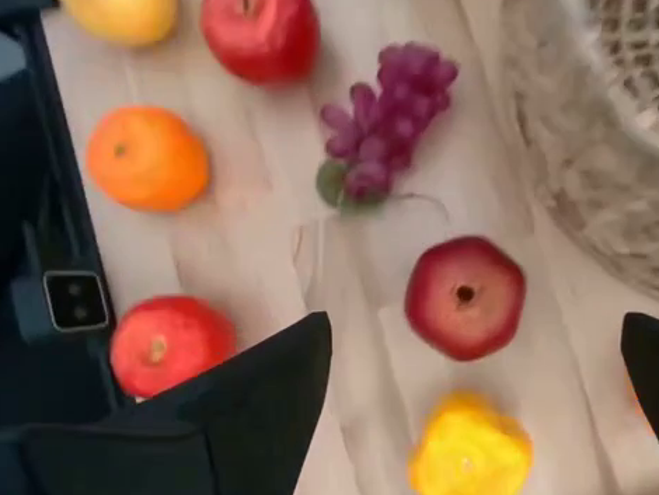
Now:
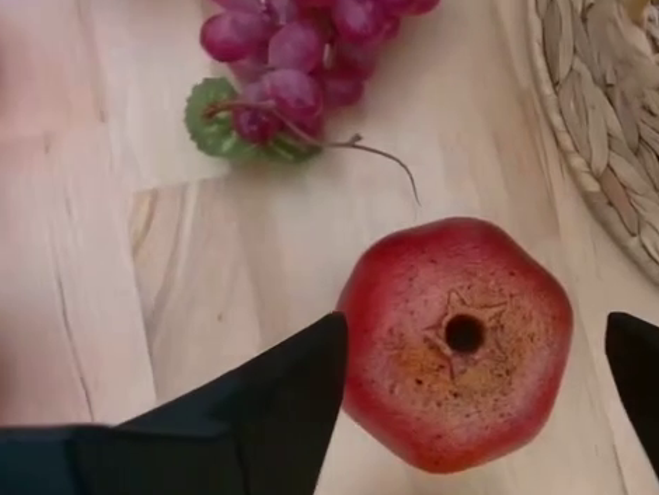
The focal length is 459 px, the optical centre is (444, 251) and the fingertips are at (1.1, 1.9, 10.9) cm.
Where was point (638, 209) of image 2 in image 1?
[580, 216]
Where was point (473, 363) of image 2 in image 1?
[471, 306]
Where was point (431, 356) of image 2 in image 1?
[451, 305]
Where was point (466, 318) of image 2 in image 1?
[465, 287]
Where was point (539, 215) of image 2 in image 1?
[521, 223]
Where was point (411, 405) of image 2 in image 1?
[444, 328]
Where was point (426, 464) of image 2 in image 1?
[456, 356]
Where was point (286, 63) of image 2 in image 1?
[369, 157]
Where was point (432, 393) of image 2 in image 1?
[453, 321]
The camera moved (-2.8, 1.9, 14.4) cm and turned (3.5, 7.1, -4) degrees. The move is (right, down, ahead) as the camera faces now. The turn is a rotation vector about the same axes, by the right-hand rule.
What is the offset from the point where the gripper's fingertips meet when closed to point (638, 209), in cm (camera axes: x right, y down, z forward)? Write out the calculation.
In image 1: (580, 216)
Lens distortion: small
With the camera's turn undone = (580, 216) rotated by (-3.5, -7.1, 4) degrees = (521, 252)
Shift in x = 521 − 638 = -117 px
Pixels from centre = 521 − 444 = 77 px
Depth = (focal length × move right − pixels from centre × move ahead) / shift = (459 × (-2.8) − 77 × 14.4) / (-117) = (-1285.2 − 1108.8) / (-117) = -2394 / (-117) = 20.5 cm
Right of the camera = (x − centre x) × depth / focal length = (638 − 444) × 20.5 / 459 = 8.7 cm
Down from the camera = (y − centre y) × depth / focal length = (209 − 251) × 20.5 / 459 = -1.9 cm
Offset = (right, down, depth) − fingertips = (8.7, -1.9, 20.5) − (1.1, 1.9, 10.9) = (7.6, -3.8, 9.6) cm
If I closed now, would that point be between the fingertips? no
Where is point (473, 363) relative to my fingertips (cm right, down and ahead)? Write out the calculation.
In image 1: (471, 306)
Lens distortion: small
With the camera's turn undone = (471, 306) rotated by (-3.5, -7.1, 4) degrees = (409, 335)
Shift in x = 409 − 473 = -64 px
Pixels from centre = 409 − 444 = -35 px
Depth = (focal length × move right − pixels from centre × move ahead) / shift = (459 × (-2.8) − (-35) × 14.4) / (-64) = (-1285.2 − (-504)) / (-64) = -781.2 / (-64) = 12.2 cm
Right of the camera = (x − centre x) × depth / focal length = (473 − 444) × 12.2 / 459 = 0.8 cm
Down from the camera = (y − centre y) × depth / focal length = (363 − 251) × 12.2 / 459 = 3.0 cm
Offset = (right, down, depth) − fingertips = (0.8, 3.0, 12.2) − (1.1, 1.9, 10.9) = (-0.3, 1.1, 1.3) cm
If I closed now, would that point be between the fingertips? maybe
